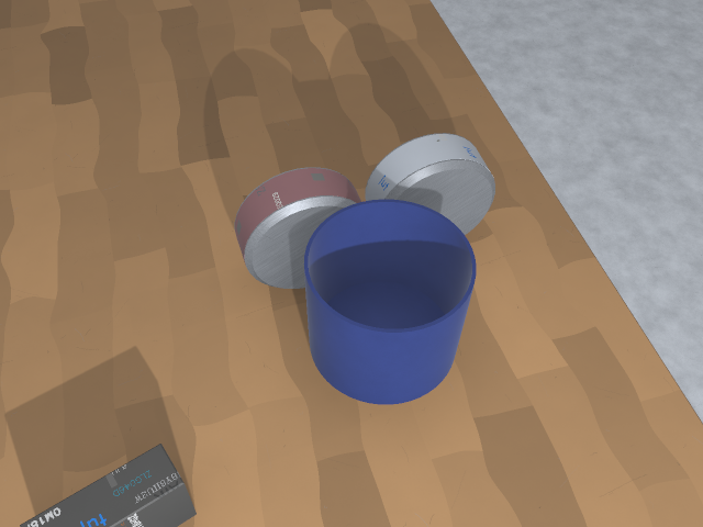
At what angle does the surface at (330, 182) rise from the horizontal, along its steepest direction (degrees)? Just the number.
26

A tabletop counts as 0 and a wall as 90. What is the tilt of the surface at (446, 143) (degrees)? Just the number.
11

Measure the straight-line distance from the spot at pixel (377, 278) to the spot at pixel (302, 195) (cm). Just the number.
9

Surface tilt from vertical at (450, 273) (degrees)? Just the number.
1

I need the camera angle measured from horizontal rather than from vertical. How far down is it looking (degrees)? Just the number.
51

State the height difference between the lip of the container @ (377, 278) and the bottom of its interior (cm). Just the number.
8

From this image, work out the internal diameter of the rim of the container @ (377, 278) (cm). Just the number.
9

